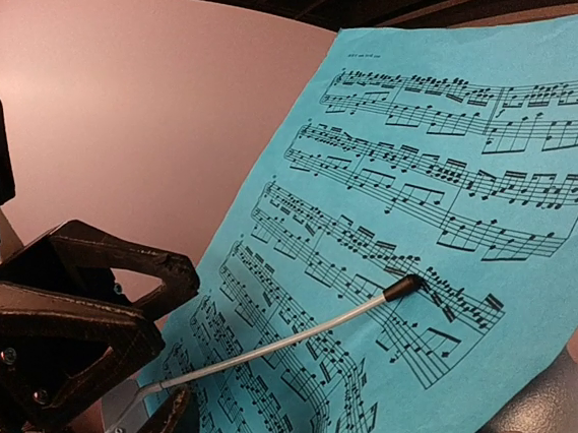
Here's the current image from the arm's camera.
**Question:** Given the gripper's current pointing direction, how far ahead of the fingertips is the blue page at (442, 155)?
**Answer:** Approx. 2.6 inches

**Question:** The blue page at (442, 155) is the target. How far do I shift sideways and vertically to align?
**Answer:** 2.6 inches to the right, 2.3 inches up

